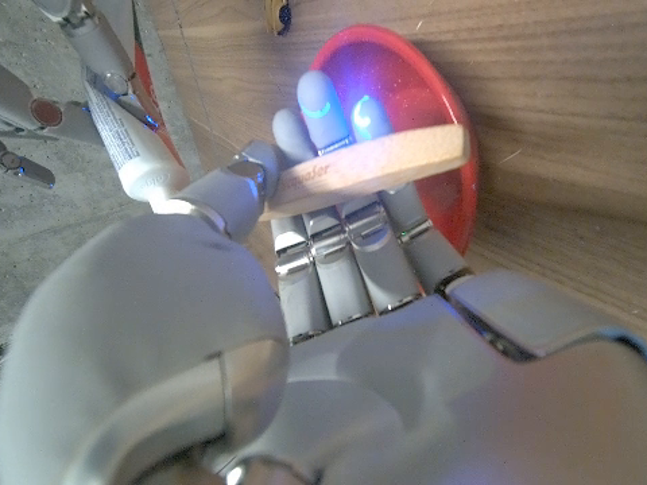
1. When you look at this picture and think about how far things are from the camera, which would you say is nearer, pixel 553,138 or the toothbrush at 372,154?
The toothbrush at 372,154
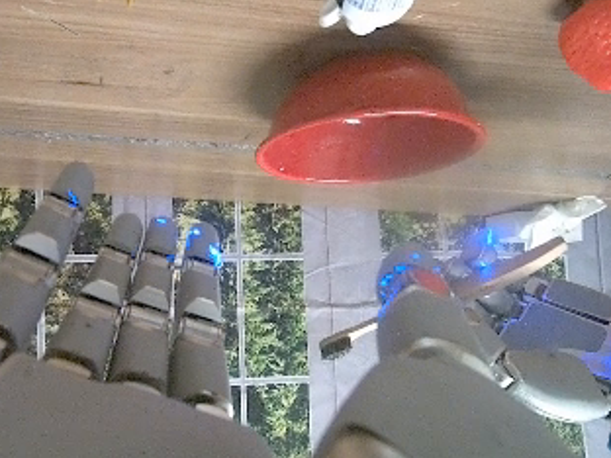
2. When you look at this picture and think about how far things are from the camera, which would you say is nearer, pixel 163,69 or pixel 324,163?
Pixel 163,69
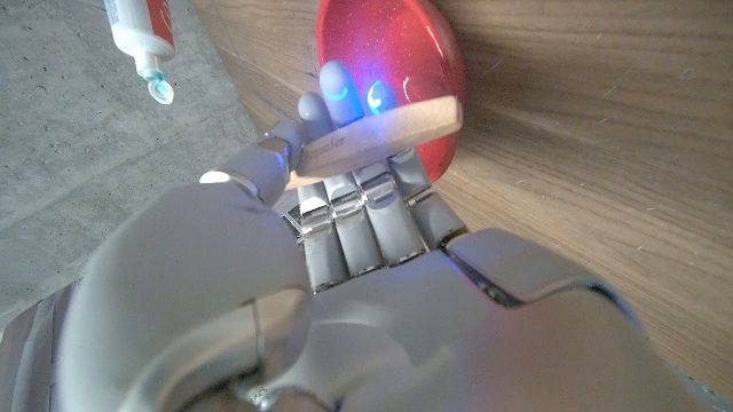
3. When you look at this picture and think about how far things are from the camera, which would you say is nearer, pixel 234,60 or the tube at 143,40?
The tube at 143,40
